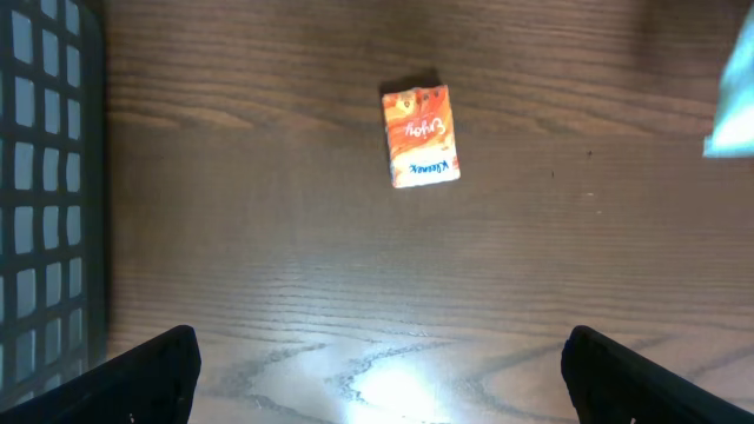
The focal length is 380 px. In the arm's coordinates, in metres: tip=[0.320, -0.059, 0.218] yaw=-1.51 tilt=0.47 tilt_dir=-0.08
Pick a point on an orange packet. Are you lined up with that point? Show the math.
Orange packet: pixel (417, 107)
Spot straight below the gripper: (359, 254)
Gap right in the picture ~ 0.042 m
Gap up in the picture ~ 0.117 m
Picture right, in the arm's axes = (cos(yaw), sin(yaw)) = (cos(-1.51), sin(-1.51)) = (0.061, -0.998)
Picture up, in the arm's axes = (-sin(yaw), cos(yaw)) = (0.998, 0.061)
Move = gap right * picture right + gap up * picture up = 0.042 * (0.061, -0.998) + 0.117 * (0.998, 0.061) = (0.119, -0.035) m
Goal = tip + move = (0.320, -0.059) + (0.119, -0.035) = (0.439, -0.094) m
Length of the move = sqrt(0.119**2 + (-0.035)**2) = 0.124 m
Lined up (within 0.02 m)? 0.124 >= 0.02, so no
